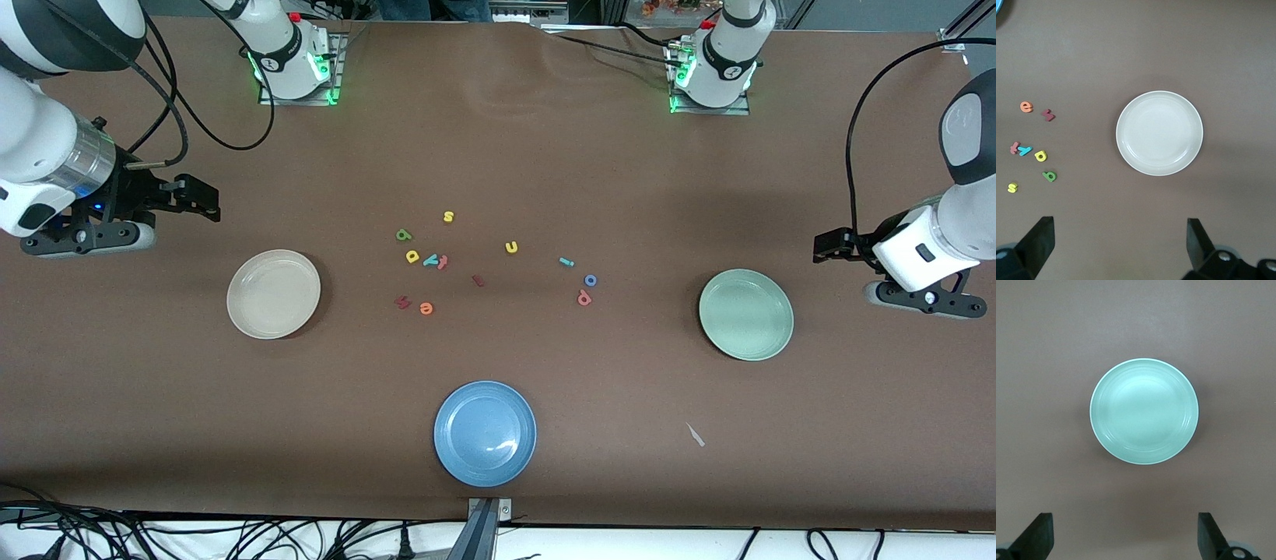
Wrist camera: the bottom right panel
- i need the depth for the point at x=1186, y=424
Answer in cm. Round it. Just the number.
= 46
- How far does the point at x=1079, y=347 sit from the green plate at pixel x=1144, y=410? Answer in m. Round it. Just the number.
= 0.16
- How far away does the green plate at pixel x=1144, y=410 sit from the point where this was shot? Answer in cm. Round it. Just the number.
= 47
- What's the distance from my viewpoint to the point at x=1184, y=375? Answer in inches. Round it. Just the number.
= 18
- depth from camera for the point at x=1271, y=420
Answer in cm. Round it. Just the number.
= 47
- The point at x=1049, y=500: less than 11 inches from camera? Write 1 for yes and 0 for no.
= 0
